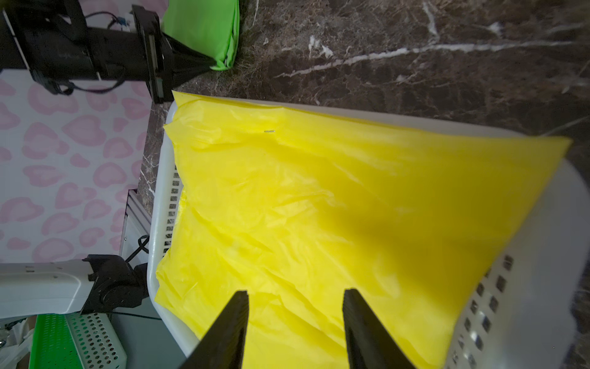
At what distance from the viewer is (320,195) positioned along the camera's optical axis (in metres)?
0.150

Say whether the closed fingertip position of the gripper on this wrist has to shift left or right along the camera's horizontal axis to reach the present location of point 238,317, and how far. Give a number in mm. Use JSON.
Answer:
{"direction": "left", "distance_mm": 21}

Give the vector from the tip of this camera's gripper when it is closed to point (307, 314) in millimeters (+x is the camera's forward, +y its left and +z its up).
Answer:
(59, -10, -39)

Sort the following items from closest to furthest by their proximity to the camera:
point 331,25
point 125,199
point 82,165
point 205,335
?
point 205,335 < point 331,25 < point 82,165 < point 125,199

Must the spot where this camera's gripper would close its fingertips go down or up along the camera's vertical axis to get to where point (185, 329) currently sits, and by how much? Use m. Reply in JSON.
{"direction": "down", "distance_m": 0.118}

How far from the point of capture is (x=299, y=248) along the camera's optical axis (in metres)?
0.154

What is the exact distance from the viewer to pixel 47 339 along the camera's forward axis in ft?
1.793

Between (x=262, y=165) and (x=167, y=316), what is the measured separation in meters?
0.242

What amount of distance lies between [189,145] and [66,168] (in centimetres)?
52.6

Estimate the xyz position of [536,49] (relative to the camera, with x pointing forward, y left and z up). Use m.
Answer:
(0.155, -0.184, 0.095)

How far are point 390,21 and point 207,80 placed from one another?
32.4 centimetres

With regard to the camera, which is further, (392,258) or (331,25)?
(331,25)

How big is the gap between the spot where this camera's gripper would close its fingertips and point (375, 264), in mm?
63

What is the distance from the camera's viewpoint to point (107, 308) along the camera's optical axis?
340 mm

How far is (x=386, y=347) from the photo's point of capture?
0.207 ft

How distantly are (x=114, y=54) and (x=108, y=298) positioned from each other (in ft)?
1.129

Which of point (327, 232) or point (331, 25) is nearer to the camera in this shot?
point (327, 232)

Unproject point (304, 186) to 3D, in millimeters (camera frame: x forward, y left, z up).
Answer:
(155, -9, -1)

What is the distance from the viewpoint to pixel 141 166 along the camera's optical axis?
0.574 m

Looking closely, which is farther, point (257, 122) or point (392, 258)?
point (257, 122)

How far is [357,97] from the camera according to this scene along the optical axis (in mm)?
232

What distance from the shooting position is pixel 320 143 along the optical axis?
0.490 feet

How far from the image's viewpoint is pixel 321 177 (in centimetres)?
15.0

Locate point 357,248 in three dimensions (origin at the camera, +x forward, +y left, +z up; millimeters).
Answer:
(136, -43, -39)

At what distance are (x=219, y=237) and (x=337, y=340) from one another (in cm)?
12.8

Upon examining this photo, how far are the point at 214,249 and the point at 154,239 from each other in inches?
5.56

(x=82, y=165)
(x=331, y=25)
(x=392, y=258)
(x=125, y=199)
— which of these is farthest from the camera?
(x=125, y=199)
